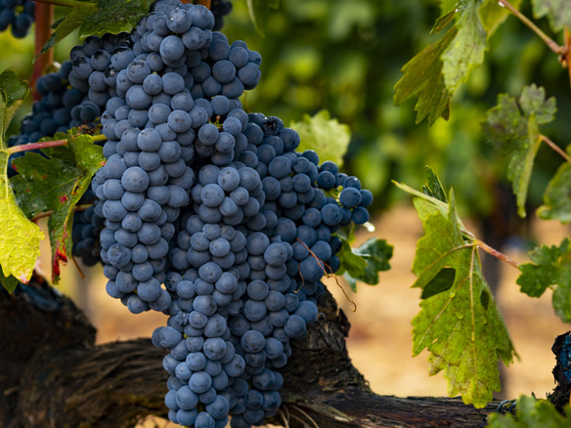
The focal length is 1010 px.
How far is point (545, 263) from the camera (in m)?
0.509
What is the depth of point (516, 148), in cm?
50.0
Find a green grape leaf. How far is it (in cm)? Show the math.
Location: (456, 307)
Opposite edges: (430, 197), (479, 405)
Size in the image = sqrt((479 - 430)^2 + (405 - 197)^2) = 214 px
Physical size ≈ 11.4 cm
Distance = focal length * physical size / size in the image = 1010 * 11.4 / 214 = 53.8 cm
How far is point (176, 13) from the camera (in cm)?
52.0
